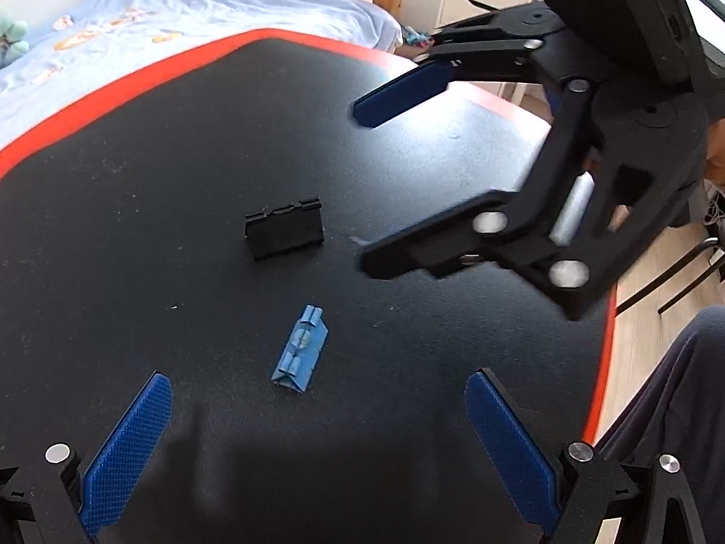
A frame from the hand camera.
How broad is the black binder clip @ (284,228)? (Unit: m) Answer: approximately 0.024 meters
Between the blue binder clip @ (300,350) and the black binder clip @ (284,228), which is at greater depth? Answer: the black binder clip
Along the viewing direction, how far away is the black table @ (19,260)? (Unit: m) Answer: approximately 0.179 meters
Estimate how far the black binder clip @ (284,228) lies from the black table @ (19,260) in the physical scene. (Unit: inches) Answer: approximately 7.0 inches
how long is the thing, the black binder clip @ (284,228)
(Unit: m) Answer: approximately 0.041 meters
